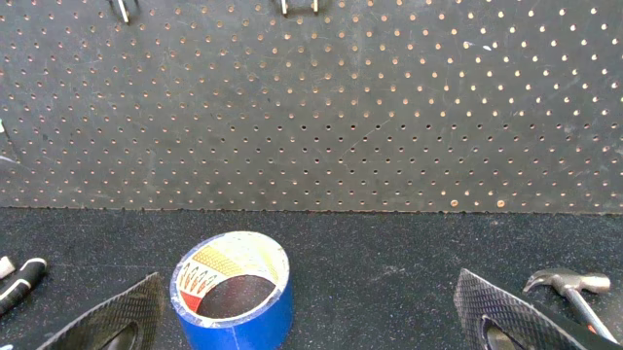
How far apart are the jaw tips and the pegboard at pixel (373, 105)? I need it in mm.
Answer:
Around 252 millimetres to the pegboard.
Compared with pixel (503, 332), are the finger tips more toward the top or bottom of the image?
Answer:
The finger tips are closer to the top edge than pixel (503, 332).
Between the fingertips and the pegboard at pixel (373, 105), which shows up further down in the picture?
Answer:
In the picture, the fingertips appear further down.
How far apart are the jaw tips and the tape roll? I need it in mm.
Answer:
Around 219 millimetres to the tape roll.
